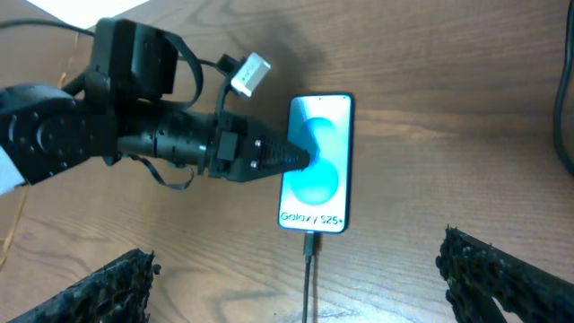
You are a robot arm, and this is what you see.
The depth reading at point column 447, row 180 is two hundred seventy-two millimetres.
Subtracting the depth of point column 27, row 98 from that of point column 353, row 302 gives seventy-eight millimetres.
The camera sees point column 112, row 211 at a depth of five hundred thirty-nine millimetres.
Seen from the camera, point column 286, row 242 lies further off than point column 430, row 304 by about eighty-six millimetres.
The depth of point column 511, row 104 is two hundred sixty-one millimetres.
